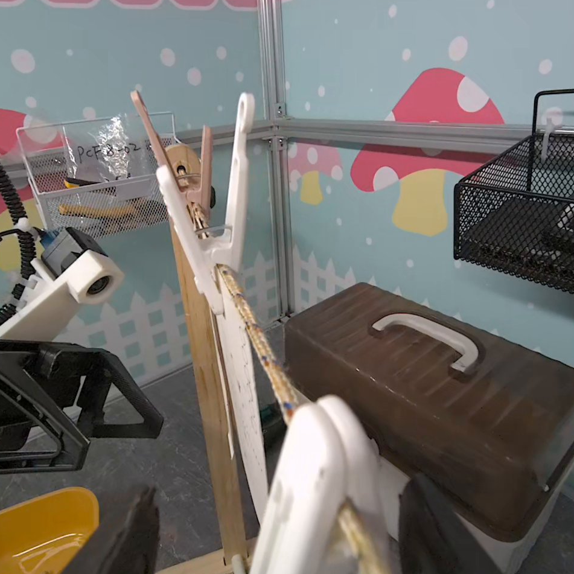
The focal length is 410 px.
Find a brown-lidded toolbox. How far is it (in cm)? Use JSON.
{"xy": [469, 409], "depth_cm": 39.1}
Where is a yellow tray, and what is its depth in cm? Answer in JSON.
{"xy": [14, 553], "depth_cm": 51.6}
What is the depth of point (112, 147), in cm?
64.2
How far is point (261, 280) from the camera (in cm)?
100.3
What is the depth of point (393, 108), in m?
0.655
